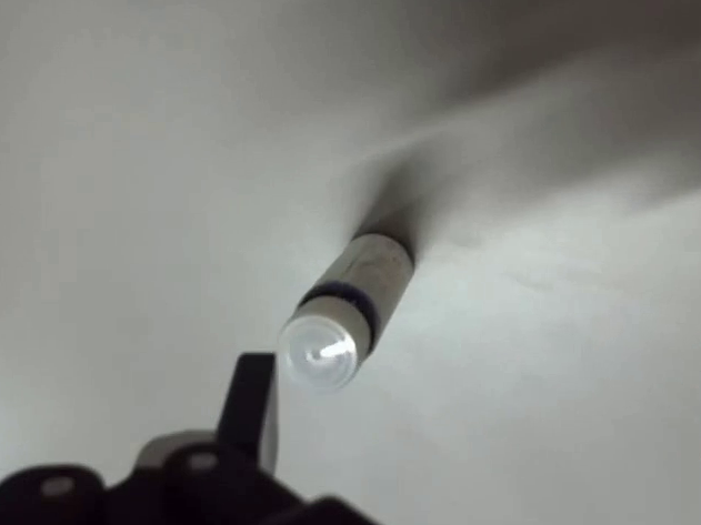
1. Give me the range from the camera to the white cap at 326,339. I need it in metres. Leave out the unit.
0.202
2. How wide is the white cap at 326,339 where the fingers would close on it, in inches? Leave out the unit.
0.8
